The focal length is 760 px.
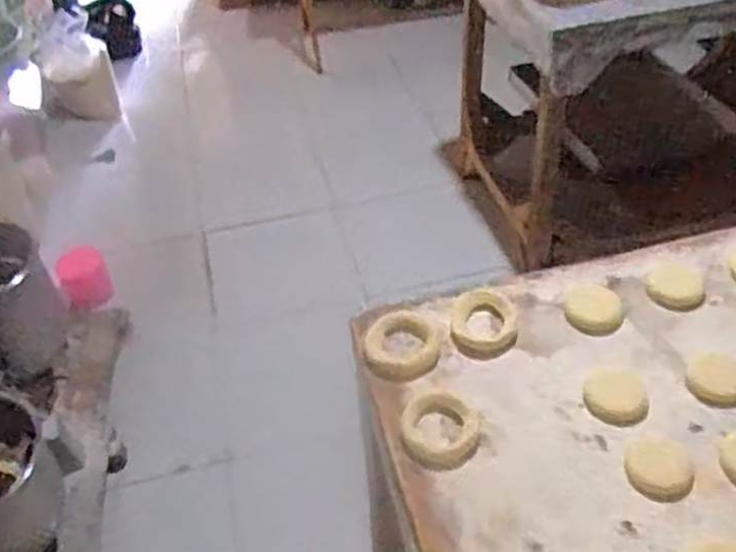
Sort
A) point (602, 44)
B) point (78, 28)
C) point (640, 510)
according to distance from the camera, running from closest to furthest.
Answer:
1. point (640, 510)
2. point (602, 44)
3. point (78, 28)

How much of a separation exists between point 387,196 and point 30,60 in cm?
122.8

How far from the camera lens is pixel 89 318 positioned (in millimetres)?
1940

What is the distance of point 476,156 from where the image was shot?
2272 millimetres

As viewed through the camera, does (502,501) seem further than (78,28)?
No

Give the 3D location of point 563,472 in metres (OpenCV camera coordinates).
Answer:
(0.142, 0.142, 0.553)

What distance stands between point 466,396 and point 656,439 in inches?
5.63

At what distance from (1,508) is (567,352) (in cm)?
104.2

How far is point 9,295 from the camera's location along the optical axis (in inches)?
57.56

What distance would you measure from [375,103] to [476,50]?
358mm

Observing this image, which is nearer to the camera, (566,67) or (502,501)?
(502,501)

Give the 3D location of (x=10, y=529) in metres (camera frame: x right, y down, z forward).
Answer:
(-0.607, 0.430, 1.287)

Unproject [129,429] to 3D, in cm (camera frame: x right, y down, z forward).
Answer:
(-56.9, 36.6, 181.3)

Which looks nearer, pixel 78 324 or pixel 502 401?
pixel 502 401

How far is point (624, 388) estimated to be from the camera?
1.969 feet

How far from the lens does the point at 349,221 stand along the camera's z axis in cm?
219.8

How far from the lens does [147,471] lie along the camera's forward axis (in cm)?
178.8

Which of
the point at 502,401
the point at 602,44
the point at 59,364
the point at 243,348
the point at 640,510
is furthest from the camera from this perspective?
the point at 243,348

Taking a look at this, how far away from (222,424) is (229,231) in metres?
0.572

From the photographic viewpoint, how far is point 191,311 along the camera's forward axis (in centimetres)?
205.8

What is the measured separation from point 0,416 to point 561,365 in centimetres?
115.3

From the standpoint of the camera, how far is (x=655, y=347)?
0.628m

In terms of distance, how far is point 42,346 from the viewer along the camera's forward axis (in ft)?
5.258
